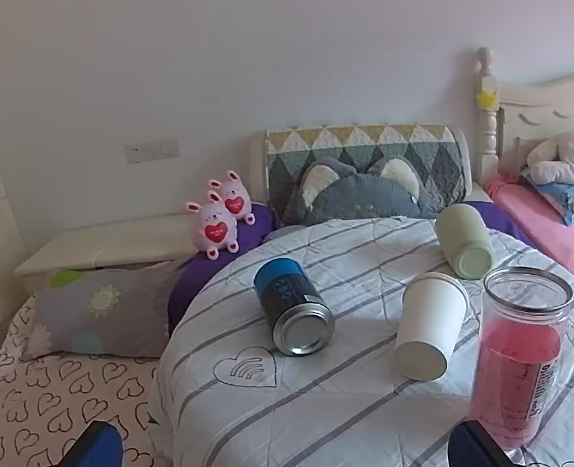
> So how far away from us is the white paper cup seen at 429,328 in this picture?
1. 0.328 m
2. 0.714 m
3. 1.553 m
1. 0.328 m
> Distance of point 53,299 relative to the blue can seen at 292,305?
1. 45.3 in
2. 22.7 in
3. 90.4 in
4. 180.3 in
1. 45.3 in
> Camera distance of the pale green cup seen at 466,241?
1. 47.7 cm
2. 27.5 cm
1. 47.7 cm
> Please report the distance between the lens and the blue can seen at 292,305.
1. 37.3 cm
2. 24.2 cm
1. 37.3 cm
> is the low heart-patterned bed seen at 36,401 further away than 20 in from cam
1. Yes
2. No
1. Yes
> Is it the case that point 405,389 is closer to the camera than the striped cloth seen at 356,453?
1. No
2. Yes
1. No
